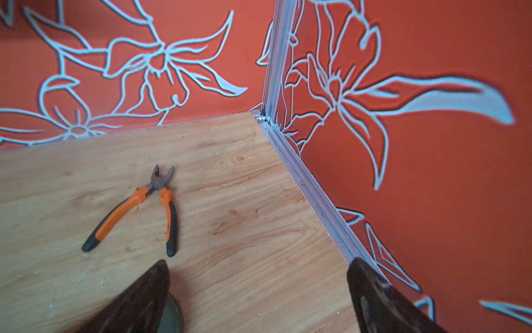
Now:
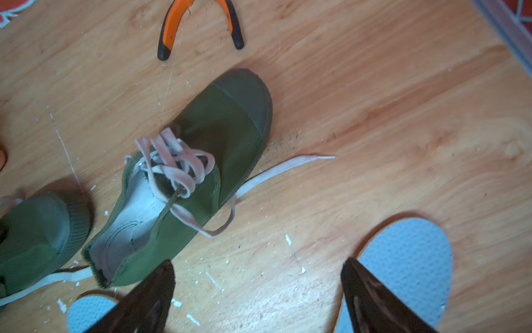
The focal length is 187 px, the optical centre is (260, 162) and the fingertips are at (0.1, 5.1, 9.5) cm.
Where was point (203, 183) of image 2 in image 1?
out of view
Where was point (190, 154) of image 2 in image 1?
out of view
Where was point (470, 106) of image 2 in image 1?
out of view
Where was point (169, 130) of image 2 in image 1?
out of view
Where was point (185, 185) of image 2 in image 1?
out of view
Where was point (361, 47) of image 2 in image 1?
[273, 275]
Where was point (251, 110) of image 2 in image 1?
out of view
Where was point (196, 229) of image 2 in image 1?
out of view
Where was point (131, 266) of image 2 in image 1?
out of view
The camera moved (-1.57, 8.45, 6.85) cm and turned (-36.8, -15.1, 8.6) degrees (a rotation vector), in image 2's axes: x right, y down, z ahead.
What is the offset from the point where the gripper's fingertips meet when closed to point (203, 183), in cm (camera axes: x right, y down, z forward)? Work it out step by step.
Match in image 1: out of view, so can't triangulate
Estimated depth ~ 16.9 cm
Right of the camera = (x - centre x) * depth / focal length = (203 - 260) * 16.9 / 187 = -5.2 cm
Down from the camera = (y - centre y) * depth / focal length = (183 - 162) * 16.9 / 187 = 1.9 cm
Offset = (right, down, depth) - fingertips = (-5.2, 1.9, 16.9) - (0.1, 5.1, 9.5) = (-5.3, -3.2, 7.4) cm
Would the fingertips close on that exact spot? no
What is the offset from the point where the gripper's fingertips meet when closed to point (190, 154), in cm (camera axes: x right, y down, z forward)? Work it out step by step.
Match in image 1: out of view, so can't triangulate
Estimated depth ~ 15.8 cm
Right of the camera = (x - centre x) * depth / focal length = (190 - 260) * 15.8 / 187 = -5.9 cm
Down from the camera = (y - centre y) * depth / focal length = (154 - 162) * 15.8 / 187 = -0.7 cm
Offset = (right, down, depth) - fingertips = (-5.9, -0.7, 15.8) - (0.1, 5.1, 9.5) = (-6.0, -5.8, 6.3) cm
Would the fingertips close on that exact spot? no
